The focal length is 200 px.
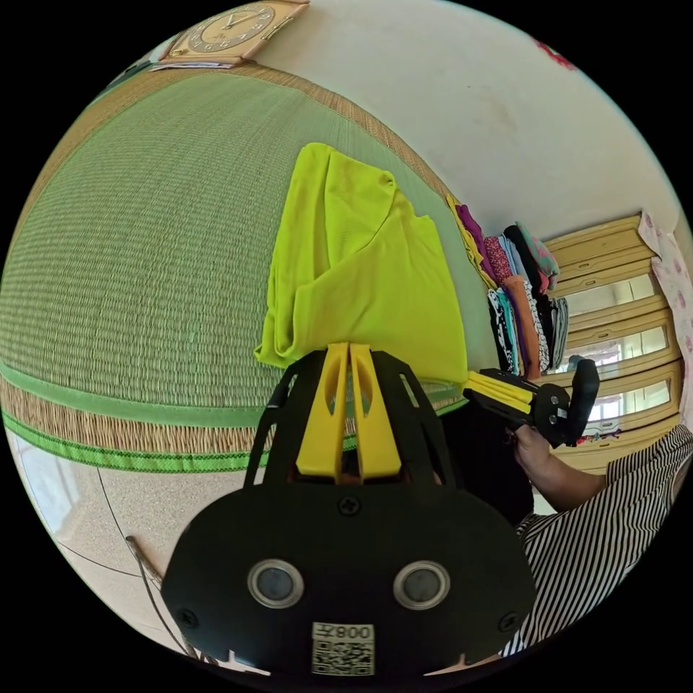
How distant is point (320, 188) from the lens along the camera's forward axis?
20.7cm

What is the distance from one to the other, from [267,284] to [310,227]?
0.082m

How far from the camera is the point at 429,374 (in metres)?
0.246

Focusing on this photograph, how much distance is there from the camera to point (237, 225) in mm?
157

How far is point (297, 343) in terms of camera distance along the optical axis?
141 millimetres

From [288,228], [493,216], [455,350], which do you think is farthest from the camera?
[493,216]

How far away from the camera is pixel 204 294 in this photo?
5.26 inches

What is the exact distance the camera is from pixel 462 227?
0.679 meters

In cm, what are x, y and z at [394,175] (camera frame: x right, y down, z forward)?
(12.0, -46.6, 40.4)

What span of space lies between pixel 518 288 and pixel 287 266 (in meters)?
0.882

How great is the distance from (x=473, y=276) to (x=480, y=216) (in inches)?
30.37

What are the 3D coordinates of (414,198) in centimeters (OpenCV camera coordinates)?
(18.1, -42.2, 44.5)

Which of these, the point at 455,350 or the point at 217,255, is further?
the point at 455,350

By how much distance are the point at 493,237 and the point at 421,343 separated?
1.234 metres

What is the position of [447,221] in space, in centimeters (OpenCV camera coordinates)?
(35.4, -46.5, 58.7)

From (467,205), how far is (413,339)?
124.3 centimetres

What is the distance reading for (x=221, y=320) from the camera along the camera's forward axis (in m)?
0.140

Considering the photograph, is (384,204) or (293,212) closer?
(293,212)

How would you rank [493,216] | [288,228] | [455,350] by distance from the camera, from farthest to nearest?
[493,216]
[455,350]
[288,228]

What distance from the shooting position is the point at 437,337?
0.270m

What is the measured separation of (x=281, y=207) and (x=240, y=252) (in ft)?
0.281

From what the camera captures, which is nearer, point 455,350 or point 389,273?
point 389,273

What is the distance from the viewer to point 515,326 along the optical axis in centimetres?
65.8
